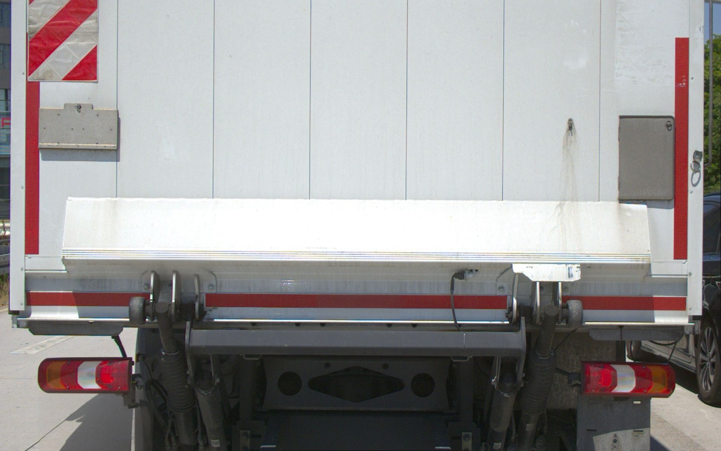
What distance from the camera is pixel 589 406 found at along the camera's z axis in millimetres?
5900

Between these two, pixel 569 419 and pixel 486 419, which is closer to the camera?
pixel 486 419

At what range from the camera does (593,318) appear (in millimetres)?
4621

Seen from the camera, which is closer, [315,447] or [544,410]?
[315,447]

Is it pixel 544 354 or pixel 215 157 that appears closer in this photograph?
pixel 215 157

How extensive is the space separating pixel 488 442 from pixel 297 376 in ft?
2.65

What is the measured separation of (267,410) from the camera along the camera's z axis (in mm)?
5261

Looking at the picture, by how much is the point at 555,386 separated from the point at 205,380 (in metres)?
2.44

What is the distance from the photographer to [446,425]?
4913 mm

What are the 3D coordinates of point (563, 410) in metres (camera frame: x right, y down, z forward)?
(0.93, 0.86, 5.85)

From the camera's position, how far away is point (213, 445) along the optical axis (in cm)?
492

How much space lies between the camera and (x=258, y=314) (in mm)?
4676

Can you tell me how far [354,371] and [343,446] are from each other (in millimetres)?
335

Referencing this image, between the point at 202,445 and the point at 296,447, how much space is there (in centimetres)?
40

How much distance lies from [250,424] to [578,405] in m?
1.58

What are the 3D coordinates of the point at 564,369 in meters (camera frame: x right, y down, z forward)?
(0.93, 0.66, 5.79)

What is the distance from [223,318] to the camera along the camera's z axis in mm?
4641

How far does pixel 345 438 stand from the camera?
5.20 meters

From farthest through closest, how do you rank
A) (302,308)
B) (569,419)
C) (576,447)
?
1. (569,419)
2. (576,447)
3. (302,308)

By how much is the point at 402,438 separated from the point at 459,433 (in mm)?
228

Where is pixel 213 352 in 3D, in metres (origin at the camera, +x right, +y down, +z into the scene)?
(-0.78, 0.71, 6.96)

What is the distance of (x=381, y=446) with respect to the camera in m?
5.26

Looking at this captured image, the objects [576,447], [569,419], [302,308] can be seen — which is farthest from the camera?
[569,419]
